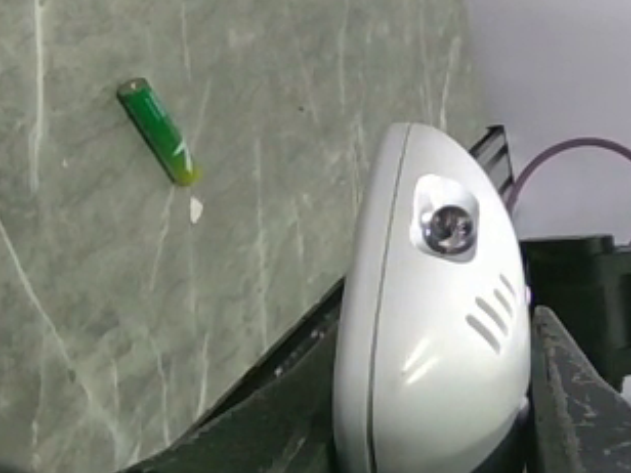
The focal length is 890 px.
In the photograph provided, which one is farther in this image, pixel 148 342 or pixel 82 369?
pixel 148 342

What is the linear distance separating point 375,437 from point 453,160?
0.033 meters

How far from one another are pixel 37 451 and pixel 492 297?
21.4 centimetres

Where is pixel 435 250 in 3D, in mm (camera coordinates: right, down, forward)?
(14, 2, 98)

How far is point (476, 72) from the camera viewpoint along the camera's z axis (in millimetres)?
716

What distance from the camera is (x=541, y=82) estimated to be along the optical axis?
731mm

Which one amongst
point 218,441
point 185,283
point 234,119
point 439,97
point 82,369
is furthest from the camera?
point 439,97

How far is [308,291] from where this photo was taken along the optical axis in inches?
17.05

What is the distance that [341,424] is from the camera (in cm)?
9.3

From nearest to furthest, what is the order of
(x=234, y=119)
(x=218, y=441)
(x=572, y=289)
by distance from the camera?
(x=218, y=441) < (x=234, y=119) < (x=572, y=289)

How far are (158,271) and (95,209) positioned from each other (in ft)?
0.121

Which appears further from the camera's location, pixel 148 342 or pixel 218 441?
pixel 148 342

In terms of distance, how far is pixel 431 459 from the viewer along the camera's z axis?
9.4 centimetres

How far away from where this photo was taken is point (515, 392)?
0.324 ft

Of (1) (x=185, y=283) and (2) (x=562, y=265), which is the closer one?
(1) (x=185, y=283)

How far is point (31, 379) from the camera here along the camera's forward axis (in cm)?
27.9

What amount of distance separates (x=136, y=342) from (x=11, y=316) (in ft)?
0.182

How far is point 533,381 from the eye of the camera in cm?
10.7

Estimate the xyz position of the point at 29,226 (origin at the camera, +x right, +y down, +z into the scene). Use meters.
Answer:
(-0.082, -0.003, 0.282)

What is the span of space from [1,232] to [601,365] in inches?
11.76

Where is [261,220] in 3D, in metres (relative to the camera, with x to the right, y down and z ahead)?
(-0.022, -0.007, 0.399)

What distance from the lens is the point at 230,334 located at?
14.63 inches

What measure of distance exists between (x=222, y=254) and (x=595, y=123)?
460 mm
